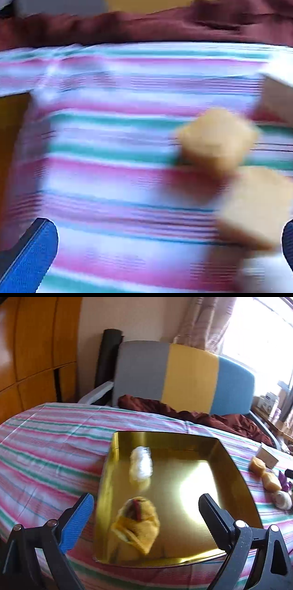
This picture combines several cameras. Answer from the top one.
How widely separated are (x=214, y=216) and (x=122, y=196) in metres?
0.085

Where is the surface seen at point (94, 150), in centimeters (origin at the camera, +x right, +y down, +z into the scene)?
(-5.5, 0.4, 29.7)

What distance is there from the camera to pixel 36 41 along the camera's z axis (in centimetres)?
53.4

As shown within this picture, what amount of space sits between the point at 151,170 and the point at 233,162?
0.257 feet

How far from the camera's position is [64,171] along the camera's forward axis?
0.929 ft

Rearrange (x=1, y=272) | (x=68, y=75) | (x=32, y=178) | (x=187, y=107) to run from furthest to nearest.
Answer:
1. (x=68, y=75)
2. (x=187, y=107)
3. (x=32, y=178)
4. (x=1, y=272)

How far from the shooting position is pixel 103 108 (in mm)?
335

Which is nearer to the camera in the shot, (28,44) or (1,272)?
(1,272)

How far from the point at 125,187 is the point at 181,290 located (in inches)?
4.26

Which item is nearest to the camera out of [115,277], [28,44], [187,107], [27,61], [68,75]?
[115,277]

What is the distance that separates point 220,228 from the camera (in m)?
0.206

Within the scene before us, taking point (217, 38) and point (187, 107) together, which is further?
point (217, 38)

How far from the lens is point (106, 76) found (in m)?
0.371

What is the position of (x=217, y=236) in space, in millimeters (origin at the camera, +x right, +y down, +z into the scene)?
(58, 75, 225)

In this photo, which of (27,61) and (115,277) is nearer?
(115,277)

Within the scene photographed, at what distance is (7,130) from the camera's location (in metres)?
0.326

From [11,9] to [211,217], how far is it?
106.4cm

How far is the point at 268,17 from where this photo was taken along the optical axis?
0.474m

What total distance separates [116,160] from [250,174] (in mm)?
131

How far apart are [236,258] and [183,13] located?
487mm

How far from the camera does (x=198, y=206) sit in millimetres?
245

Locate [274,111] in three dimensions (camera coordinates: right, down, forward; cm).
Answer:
(14.4, -3.9, 29.8)

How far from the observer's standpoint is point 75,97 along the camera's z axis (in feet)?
1.163
